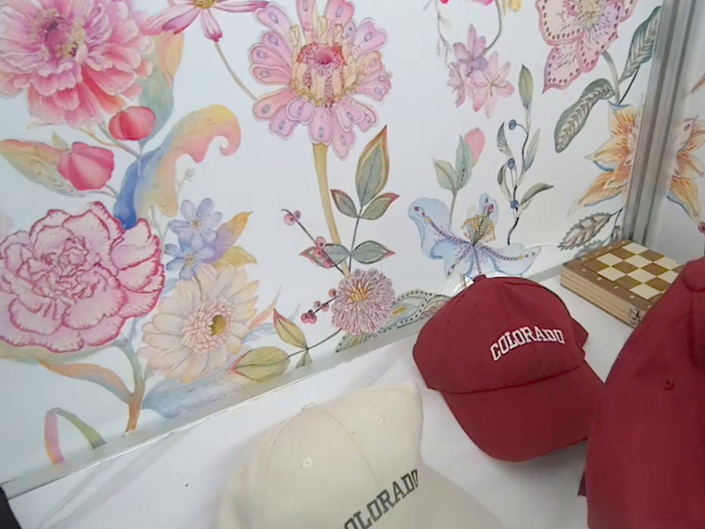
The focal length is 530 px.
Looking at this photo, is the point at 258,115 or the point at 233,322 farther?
the point at 233,322

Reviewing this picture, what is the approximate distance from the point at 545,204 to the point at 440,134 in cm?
21.6

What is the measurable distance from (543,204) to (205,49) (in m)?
0.482

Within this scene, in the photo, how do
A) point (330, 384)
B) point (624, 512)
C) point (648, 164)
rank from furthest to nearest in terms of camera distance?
point (648, 164)
point (330, 384)
point (624, 512)

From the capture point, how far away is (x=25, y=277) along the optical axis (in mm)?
504

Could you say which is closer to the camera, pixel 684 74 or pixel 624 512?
pixel 624 512

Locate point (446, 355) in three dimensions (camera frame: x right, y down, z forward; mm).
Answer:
(98, 90, 536)

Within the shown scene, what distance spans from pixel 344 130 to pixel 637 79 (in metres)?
0.439

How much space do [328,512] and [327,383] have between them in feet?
0.737

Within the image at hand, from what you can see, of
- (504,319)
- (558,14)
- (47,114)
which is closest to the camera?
(47,114)

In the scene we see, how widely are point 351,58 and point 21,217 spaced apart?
0.335 meters

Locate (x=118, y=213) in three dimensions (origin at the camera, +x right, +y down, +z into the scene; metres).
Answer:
(-0.215, -0.041, 0.521)

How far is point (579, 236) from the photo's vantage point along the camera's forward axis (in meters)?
0.803

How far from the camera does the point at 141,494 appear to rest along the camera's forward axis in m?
0.487

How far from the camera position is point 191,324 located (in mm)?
584

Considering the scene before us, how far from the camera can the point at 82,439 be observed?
0.568 meters

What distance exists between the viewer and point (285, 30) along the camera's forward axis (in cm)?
53.1

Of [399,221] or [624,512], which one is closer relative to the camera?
[624,512]

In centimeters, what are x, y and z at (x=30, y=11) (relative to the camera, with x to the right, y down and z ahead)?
(-24.2, -17.6, 44.7)

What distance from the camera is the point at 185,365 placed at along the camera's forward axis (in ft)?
1.946

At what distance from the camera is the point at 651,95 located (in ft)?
2.440

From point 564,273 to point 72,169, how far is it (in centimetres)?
56.8

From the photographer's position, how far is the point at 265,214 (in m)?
0.584
